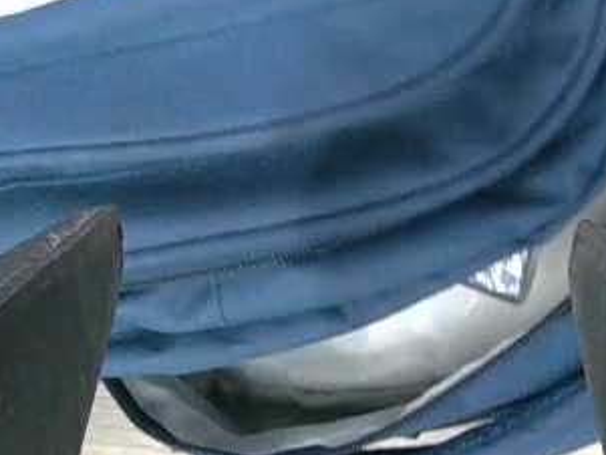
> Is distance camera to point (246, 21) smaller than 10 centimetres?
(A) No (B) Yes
(A)
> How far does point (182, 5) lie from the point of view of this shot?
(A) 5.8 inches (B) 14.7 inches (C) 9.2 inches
(C)
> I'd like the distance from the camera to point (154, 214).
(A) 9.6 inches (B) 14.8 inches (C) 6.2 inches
(A)
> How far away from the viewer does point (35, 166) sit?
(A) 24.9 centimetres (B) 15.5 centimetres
(A)
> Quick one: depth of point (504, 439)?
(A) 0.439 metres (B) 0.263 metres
(B)
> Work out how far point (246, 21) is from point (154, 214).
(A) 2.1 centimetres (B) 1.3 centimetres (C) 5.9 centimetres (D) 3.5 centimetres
(C)
